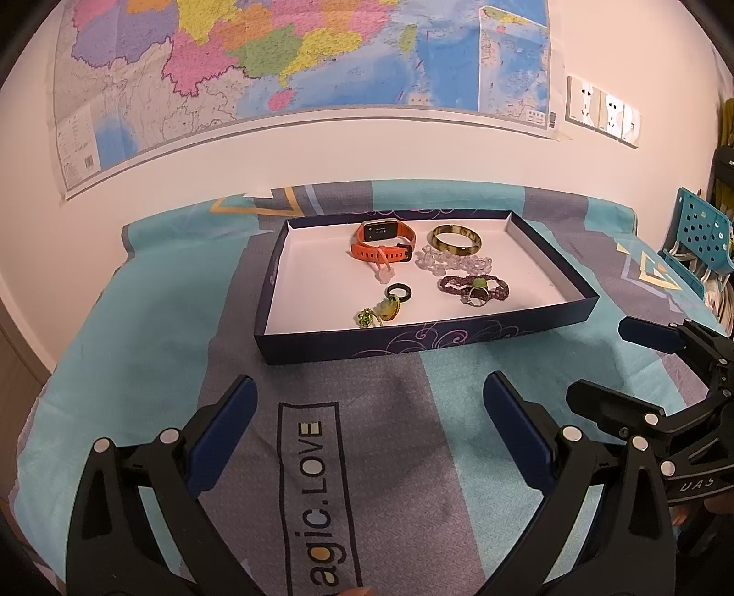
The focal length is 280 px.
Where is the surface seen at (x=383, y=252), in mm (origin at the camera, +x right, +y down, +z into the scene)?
(14, -43, 278)

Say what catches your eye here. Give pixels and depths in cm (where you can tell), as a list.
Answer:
- cloth-covered table (161, 321): 22.8 cm
- dark purple beaded bracelet (475, 289)
- orange watch (383, 240)
- small black ring (398, 292)
- yellow-brown bangle (455, 240)
- shallow dark-blue tray (481, 336): 20.3 cm

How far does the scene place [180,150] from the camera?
1.017 ft

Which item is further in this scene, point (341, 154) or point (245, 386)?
point (341, 154)

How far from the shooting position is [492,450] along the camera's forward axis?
0.468 feet

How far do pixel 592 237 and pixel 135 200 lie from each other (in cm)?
76.6

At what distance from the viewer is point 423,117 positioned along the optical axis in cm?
33.1

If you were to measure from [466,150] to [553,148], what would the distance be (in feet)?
0.577

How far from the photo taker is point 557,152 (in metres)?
0.363

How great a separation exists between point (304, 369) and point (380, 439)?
0.074m

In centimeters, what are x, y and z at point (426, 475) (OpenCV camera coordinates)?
(3.2, 10.2, 13.5)

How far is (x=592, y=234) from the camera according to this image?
0.359m

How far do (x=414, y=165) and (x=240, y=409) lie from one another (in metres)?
0.385

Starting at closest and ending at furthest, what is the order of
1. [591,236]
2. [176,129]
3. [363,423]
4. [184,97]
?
[363,423]
[184,97]
[176,129]
[591,236]

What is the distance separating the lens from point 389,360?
201 mm

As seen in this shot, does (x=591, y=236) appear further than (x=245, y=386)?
Yes

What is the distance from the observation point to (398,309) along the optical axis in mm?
230

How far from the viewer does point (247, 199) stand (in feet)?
1.183
